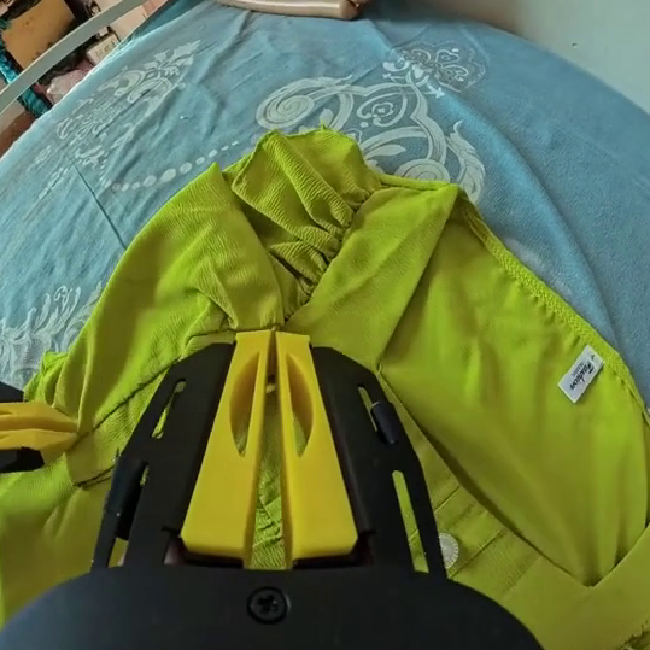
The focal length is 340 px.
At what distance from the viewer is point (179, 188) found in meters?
0.339

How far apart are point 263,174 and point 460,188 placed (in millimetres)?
161

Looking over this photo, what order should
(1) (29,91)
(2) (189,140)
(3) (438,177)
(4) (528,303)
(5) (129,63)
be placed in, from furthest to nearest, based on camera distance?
(1) (29,91), (5) (129,63), (2) (189,140), (3) (438,177), (4) (528,303)

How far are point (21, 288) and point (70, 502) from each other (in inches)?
11.78

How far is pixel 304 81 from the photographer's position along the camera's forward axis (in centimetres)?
38.1

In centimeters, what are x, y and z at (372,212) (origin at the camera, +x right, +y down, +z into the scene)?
(3.9, -8.9, 26.4)

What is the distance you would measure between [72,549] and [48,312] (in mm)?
261

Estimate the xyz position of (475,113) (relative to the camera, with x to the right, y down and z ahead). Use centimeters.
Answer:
(17.2, -22.9, 31.7)

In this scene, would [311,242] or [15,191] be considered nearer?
[311,242]

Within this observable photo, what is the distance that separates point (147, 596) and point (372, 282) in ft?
0.781

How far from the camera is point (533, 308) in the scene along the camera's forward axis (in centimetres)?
23.8

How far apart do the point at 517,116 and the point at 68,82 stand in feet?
7.823

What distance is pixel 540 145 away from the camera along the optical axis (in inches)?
11.63

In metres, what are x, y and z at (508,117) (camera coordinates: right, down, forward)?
(0.211, -0.228, 0.313)

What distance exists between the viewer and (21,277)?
1.096 ft

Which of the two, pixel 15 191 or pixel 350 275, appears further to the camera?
pixel 15 191

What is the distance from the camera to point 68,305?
0.997 ft

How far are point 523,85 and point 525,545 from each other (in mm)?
483

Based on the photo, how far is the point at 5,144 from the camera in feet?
5.763

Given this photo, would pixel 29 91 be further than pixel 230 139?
Yes

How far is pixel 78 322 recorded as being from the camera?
0.293 meters

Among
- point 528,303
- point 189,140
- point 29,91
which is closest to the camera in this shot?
point 528,303

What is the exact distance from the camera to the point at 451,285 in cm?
25.1
